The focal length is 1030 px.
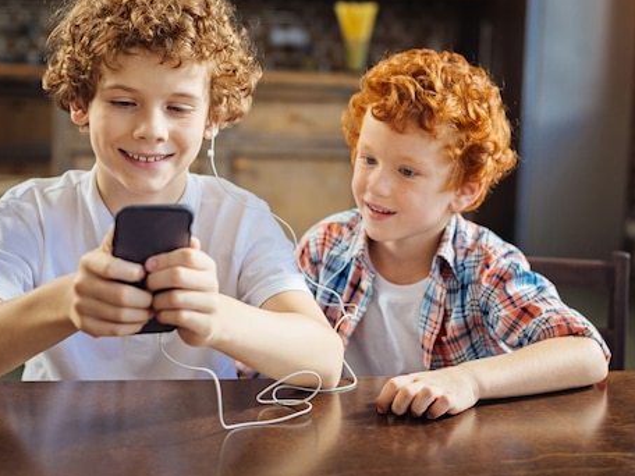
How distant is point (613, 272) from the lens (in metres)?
1.53

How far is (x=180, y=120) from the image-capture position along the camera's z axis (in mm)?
1222

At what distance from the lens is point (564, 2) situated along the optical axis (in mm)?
5344

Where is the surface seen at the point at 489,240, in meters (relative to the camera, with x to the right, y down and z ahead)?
(0.25, 0.00, 1.50)

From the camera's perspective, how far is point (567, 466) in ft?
3.05

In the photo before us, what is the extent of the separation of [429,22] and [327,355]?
6.15 metres

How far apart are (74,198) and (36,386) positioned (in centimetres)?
33

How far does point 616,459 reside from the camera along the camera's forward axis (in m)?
0.95

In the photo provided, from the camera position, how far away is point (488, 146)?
1479 mm

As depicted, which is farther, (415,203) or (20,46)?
(20,46)

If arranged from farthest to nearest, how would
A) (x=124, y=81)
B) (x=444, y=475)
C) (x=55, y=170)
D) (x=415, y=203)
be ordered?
(x=55, y=170)
(x=415, y=203)
(x=124, y=81)
(x=444, y=475)

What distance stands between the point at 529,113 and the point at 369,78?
4101mm

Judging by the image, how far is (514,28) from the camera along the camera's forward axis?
224 inches

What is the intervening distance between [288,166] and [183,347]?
8.82 ft

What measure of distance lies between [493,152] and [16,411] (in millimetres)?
788

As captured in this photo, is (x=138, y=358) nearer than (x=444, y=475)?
No

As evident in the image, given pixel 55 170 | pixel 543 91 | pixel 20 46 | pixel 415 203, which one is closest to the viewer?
pixel 415 203

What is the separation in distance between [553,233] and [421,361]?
4.17 meters

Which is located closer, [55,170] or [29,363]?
[29,363]

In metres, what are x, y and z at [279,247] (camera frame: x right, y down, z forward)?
(-0.05, 0.01, 1.36)

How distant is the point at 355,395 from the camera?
1.11 m

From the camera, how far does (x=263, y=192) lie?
4008mm

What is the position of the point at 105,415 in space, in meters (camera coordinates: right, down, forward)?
(-0.21, 0.17, 1.01)
